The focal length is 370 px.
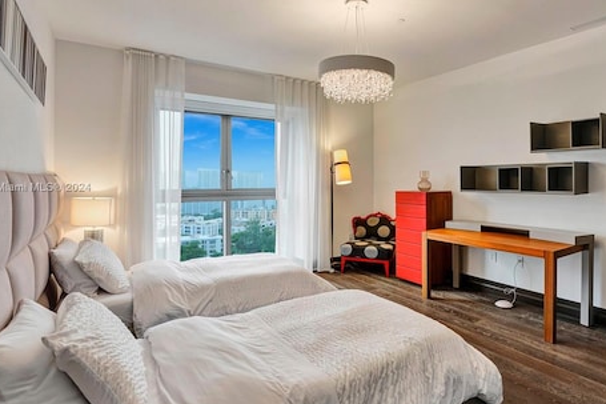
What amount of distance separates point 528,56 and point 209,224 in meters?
4.25

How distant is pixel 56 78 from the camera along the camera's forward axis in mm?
3827

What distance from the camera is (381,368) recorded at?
1.55 meters

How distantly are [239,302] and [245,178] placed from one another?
2.71 meters

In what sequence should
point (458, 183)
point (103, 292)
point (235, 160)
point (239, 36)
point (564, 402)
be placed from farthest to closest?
point (235, 160) > point (458, 183) > point (239, 36) > point (103, 292) > point (564, 402)

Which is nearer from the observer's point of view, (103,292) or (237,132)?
(103,292)

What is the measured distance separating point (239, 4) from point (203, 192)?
8.71ft

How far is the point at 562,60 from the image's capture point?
319cm

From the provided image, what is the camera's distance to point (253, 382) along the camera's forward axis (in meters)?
1.41

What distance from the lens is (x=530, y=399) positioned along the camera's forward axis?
6.73 feet

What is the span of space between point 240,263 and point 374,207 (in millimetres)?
2898

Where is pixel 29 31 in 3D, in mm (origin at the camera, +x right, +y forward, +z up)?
(-1644, 2421, 1046)

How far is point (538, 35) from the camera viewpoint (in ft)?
10.3

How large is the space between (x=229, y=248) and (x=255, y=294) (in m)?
2.41

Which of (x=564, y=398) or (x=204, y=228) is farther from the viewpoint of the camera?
(x=204, y=228)

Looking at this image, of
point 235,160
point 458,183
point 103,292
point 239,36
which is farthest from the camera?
point 235,160

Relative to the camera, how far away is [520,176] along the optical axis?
348 cm

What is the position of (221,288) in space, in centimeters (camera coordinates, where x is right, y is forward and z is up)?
(-57, 278, -62)

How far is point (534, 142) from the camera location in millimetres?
3379

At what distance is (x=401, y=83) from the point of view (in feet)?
16.1

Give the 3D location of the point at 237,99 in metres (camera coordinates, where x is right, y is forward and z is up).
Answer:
(-0.78, 4.63, 1.27)

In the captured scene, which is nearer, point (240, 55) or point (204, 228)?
point (240, 55)

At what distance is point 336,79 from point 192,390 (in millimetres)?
2116
